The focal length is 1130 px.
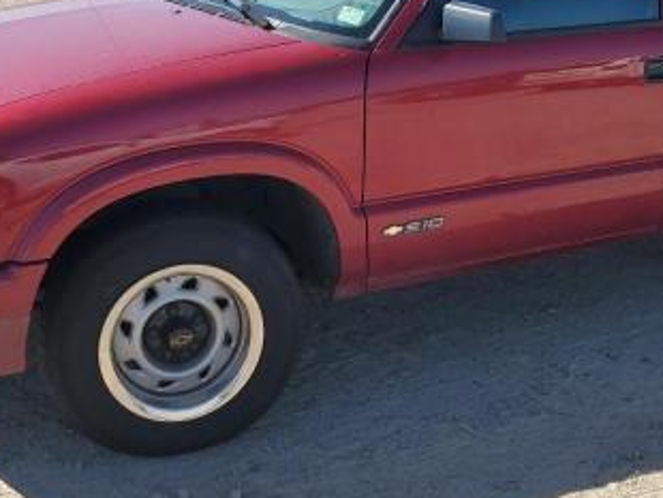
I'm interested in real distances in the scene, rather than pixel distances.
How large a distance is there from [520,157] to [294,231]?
0.87 metres

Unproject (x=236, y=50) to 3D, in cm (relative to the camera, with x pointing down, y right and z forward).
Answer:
(-64, -31, 364)

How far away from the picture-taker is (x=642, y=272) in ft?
17.9

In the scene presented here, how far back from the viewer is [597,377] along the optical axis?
4.35m

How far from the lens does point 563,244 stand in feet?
14.4

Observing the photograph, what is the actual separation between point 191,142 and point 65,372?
2.63ft

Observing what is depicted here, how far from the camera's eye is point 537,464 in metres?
3.74

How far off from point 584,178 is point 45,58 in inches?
79.1

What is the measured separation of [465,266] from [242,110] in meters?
1.13

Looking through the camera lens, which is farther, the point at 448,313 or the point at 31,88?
the point at 448,313

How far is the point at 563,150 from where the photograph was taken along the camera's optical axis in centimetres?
417

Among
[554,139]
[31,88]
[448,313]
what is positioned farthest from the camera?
[448,313]

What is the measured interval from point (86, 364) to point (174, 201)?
0.57 meters

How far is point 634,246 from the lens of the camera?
19.0 ft

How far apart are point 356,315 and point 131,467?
1.47 m

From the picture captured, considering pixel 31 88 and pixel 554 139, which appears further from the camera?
pixel 554 139

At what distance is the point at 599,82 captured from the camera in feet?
13.7

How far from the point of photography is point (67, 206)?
3288mm

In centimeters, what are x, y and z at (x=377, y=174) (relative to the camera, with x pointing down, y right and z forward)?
(-25, 15, 379)

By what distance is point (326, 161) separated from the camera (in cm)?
367

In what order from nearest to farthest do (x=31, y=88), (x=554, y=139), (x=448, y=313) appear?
(x=31, y=88)
(x=554, y=139)
(x=448, y=313)

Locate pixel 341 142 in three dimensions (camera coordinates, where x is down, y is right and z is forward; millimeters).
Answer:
(-349, 32, 3679)

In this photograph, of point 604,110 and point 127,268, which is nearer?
point 127,268
